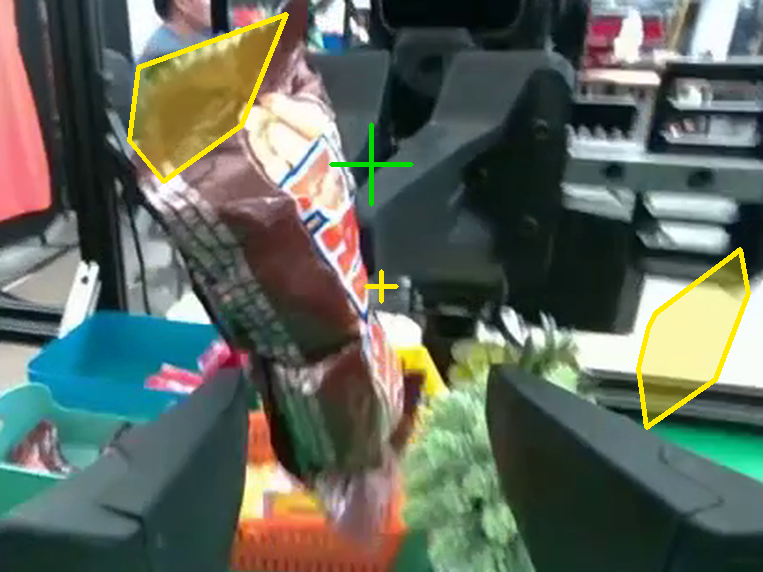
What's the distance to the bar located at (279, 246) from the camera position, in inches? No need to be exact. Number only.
4
